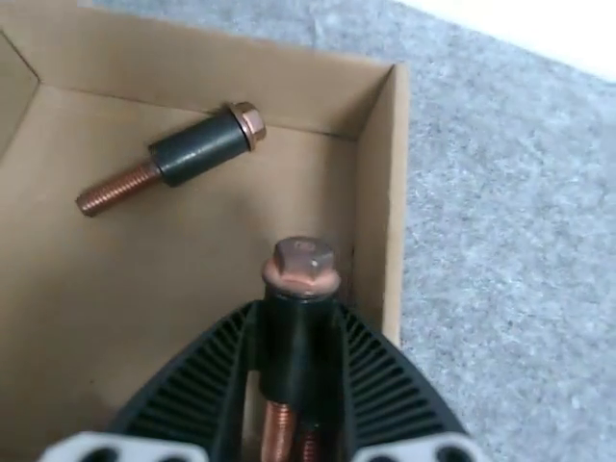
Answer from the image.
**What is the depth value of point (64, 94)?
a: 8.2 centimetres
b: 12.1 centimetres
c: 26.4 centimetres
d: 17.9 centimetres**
d

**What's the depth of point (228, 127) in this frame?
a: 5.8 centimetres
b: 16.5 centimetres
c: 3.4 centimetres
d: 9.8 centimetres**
b

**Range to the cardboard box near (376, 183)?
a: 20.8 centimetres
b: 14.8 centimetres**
b

